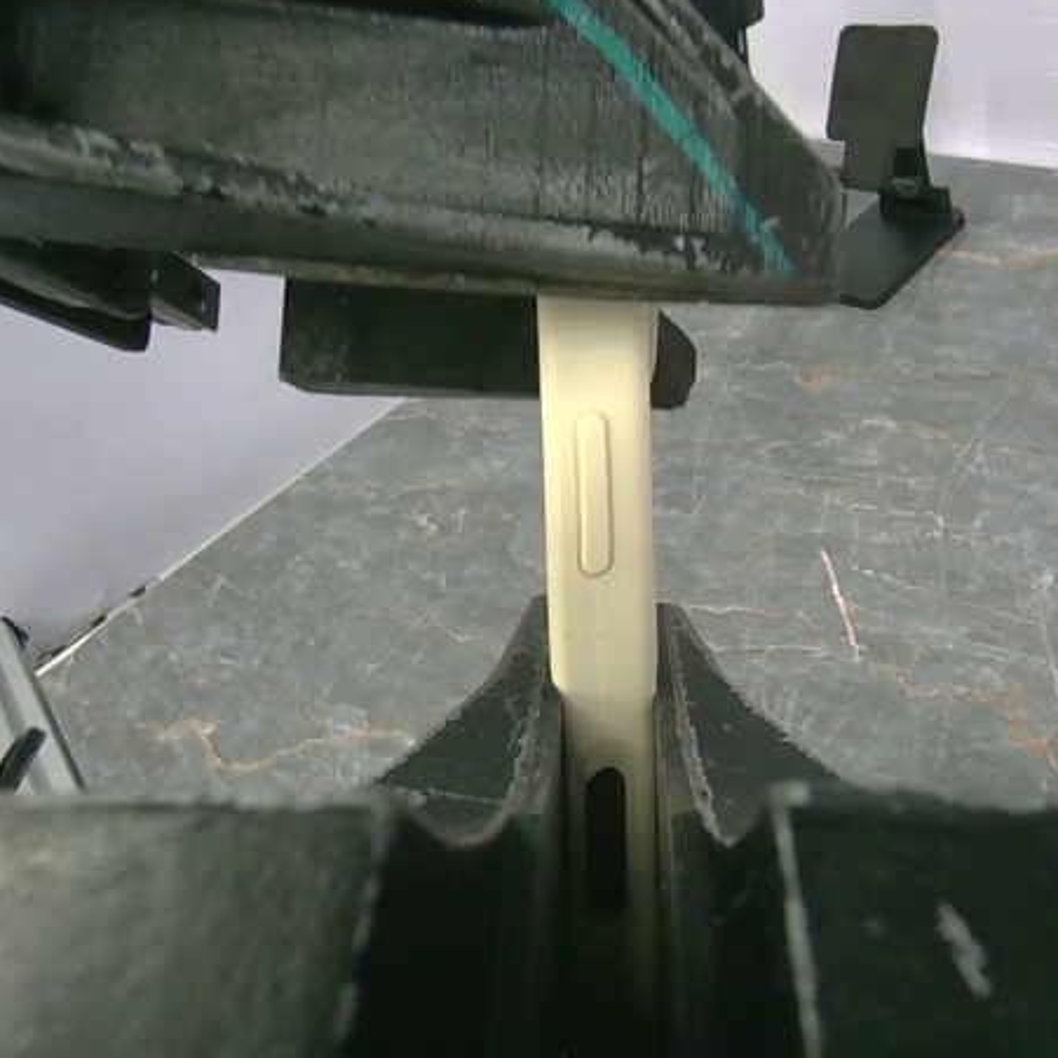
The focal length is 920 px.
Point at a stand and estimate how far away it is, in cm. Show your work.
Pixel: (885, 62)
Endpoints: (885, 26), (903, 284)
Size in pixels = sqrt((903 - 885)^2 + (284 - 26)^2) = 259 px
True size: about 15.2 cm
Distance from the camera = focal length * true size / size in pixels = 920 * 15.2 / 259 = 54.0 cm
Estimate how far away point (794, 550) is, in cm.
45.2
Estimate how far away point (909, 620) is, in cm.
40.3
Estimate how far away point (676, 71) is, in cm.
8.6
